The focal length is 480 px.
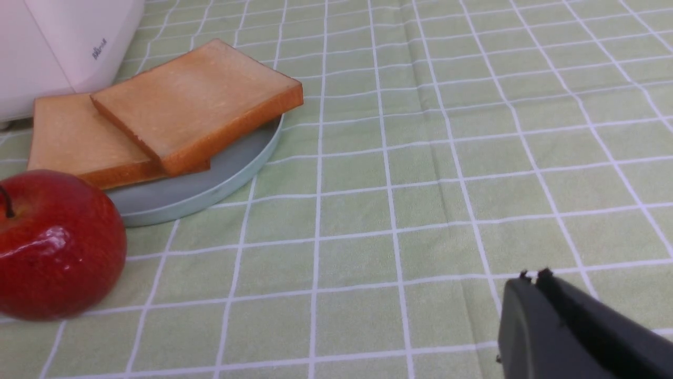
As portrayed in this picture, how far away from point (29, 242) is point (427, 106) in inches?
10.91

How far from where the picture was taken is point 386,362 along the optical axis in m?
0.231

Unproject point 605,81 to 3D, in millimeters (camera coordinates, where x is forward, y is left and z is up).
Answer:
(366, -197, 89)

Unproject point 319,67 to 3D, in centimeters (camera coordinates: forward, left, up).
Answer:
(44.6, 2.6, 12.2)

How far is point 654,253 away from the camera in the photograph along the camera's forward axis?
0.832 ft

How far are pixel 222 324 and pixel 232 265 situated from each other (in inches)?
1.58

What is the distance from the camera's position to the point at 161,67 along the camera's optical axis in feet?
1.287

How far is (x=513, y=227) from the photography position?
0.278 m

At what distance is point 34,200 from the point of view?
0.809ft

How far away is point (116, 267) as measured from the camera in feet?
0.885

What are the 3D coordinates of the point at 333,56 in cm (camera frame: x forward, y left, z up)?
(45.7, 1.3, 13.6)

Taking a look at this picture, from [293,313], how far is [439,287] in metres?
0.080

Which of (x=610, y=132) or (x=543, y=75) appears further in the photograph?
(x=543, y=75)

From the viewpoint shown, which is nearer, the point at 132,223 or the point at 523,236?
the point at 523,236

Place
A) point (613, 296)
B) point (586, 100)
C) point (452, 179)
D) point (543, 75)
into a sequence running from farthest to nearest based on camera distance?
point (543, 75), point (586, 100), point (452, 179), point (613, 296)

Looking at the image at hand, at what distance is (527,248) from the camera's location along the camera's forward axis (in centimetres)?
26.7

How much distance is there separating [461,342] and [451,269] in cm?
4.4

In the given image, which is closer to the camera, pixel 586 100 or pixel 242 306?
pixel 242 306

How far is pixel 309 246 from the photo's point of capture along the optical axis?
0.291 meters

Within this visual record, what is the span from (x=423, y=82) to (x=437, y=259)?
186 millimetres

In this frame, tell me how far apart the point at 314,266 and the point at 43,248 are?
0.138 metres

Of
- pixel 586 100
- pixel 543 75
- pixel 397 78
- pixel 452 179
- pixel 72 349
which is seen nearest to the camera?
pixel 72 349

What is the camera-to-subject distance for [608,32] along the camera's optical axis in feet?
1.363
